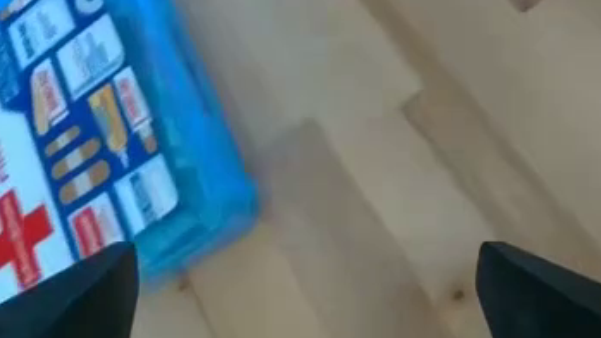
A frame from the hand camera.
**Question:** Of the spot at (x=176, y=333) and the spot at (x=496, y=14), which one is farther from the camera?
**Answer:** The spot at (x=176, y=333).

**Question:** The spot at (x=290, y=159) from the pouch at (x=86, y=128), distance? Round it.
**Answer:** Approximately 8 cm.

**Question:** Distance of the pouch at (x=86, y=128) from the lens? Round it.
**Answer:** Approximately 22 cm.

